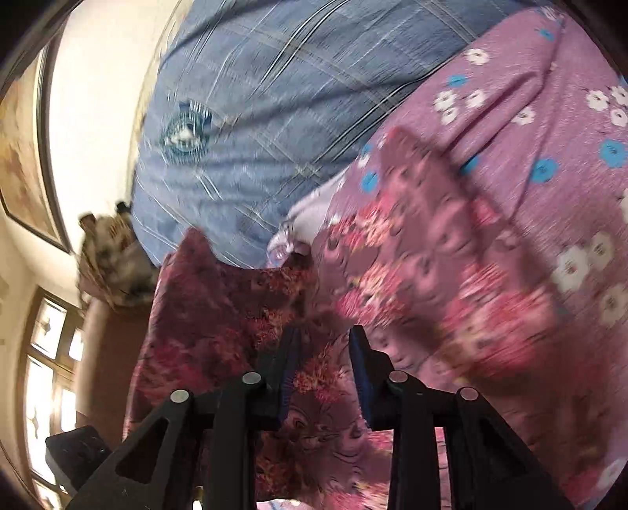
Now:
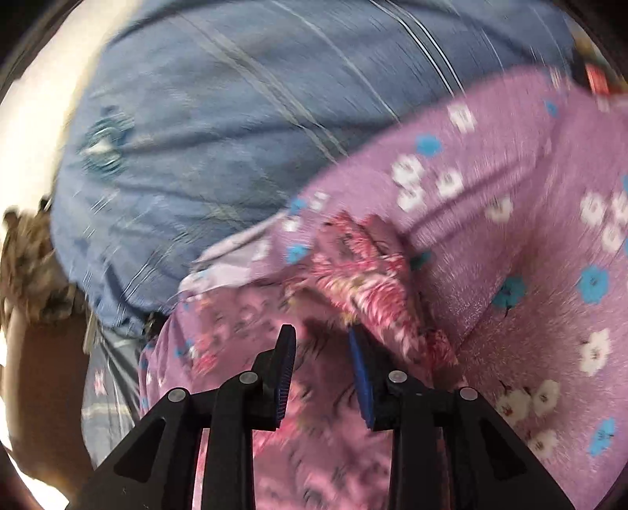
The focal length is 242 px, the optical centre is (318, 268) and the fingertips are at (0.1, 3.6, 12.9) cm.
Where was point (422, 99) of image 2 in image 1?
[445, 51]
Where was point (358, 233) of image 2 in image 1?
[415, 150]
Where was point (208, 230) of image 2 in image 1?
[293, 189]
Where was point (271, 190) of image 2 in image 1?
[342, 144]
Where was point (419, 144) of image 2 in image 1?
[450, 81]
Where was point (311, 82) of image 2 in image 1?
[357, 54]
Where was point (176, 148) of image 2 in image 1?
[255, 123]
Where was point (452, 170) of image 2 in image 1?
[477, 91]
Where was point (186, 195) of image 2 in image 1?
[270, 160]
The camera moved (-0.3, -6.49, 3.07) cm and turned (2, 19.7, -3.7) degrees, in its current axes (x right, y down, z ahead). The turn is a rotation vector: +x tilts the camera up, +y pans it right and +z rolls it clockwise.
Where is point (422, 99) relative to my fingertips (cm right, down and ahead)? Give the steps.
Same point in image 1: (445, 51)
Lens distortion: too large to triangulate
Estimated depth ≈ 17.6 cm
Right of the camera ≈ 10.1 cm
Down from the camera ≈ -16.5 cm
Offset = (right, down, depth) - fingertips = (10.1, -16.5, 17.6) - (0.1, 3.6, 12.9) = (10.0, -20.1, 4.7) cm
If I closed now, would that point be between the fingertips? no
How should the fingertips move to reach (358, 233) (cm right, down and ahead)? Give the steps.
Same point in image 1: (415, 150)
Lens distortion: too large to triangulate
Estimated depth ≈ 13.9 cm
Right of the camera = (x - centre x) × depth / focal length = (358 - 318) × 13.9 / 242 = 2.3 cm
Down from the camera = (y - centre y) × depth / focal length = (233 - 268) × 13.9 / 242 = -2.0 cm
Offset = (right, down, depth) - fingertips = (2.3, -2.0, 13.9) - (0.1, 3.6, 12.9) = (2.2, -5.6, 1.0) cm
If I closed now, would that point be between the fingertips? no
